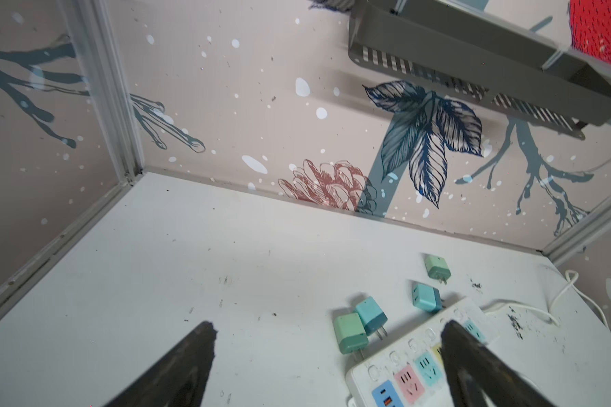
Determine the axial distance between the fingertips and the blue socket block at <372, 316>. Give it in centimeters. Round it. About 20 cm.
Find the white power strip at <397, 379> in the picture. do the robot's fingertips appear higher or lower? The robot's fingertips are higher in the picture.
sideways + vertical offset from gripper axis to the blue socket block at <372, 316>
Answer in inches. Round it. Go 3 in to the right and 10 in down.
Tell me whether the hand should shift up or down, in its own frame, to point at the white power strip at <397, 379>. You'd move down.
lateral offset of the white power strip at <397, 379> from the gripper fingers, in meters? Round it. It comes to 0.10 m to the right.
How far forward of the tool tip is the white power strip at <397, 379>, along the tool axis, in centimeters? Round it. 12 cm from the fingertips.
